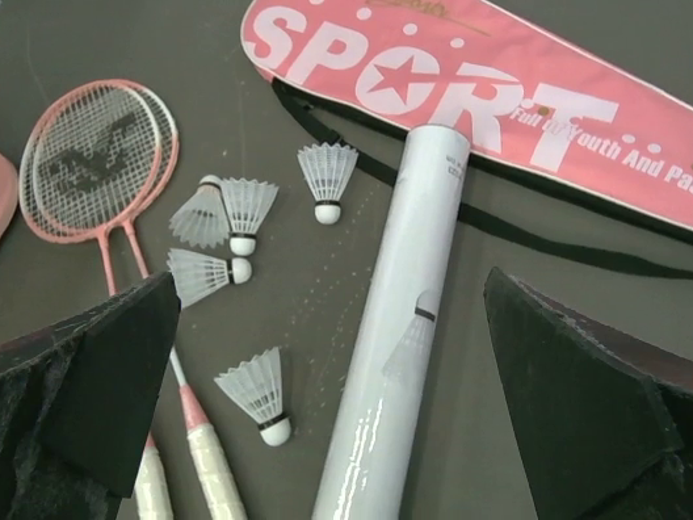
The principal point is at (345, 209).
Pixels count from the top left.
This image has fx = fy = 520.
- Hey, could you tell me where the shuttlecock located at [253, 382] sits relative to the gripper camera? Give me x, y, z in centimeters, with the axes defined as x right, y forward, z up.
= -8.0, 45.2, -15.3
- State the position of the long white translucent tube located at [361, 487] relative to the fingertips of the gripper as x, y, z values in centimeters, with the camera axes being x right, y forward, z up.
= 1.6, 23.0, -18.7
